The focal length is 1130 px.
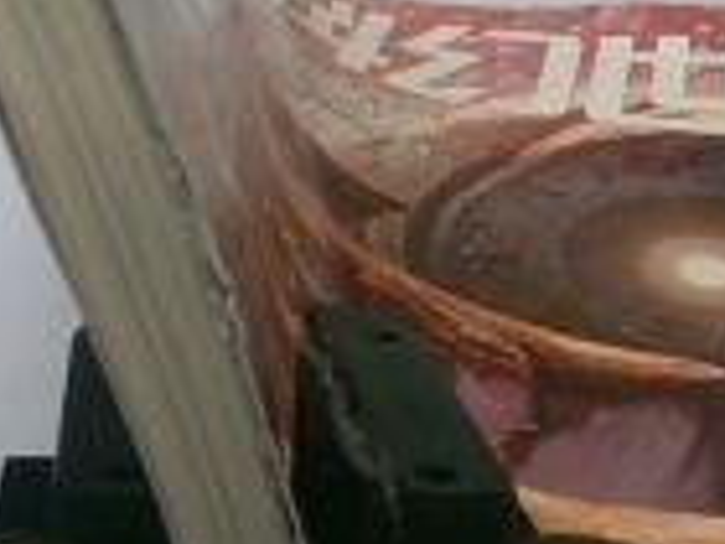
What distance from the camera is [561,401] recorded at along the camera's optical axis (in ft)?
0.589

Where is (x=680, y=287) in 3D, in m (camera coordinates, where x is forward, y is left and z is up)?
(0.203, -0.052, -0.003)

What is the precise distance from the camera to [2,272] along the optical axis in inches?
8.30

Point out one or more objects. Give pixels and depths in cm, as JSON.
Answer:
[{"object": "magazine", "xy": [706, 287], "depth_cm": 20.3}]

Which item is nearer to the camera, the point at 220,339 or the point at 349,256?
the point at 220,339

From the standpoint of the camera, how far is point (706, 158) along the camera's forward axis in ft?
0.778

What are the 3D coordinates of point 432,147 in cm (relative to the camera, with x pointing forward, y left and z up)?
(23.9, -1.3, 2.5)

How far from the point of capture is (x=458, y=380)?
0.601 ft

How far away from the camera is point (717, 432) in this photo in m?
0.177

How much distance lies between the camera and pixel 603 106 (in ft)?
0.836

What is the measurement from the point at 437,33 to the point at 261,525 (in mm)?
226

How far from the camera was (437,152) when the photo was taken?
0.781 feet

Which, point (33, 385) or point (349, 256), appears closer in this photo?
point (33, 385)

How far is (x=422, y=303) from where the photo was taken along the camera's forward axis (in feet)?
0.648

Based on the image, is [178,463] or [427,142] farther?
[427,142]

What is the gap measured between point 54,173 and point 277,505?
0.025m

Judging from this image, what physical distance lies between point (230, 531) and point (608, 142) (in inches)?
7.29

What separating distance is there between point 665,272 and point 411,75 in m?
0.084
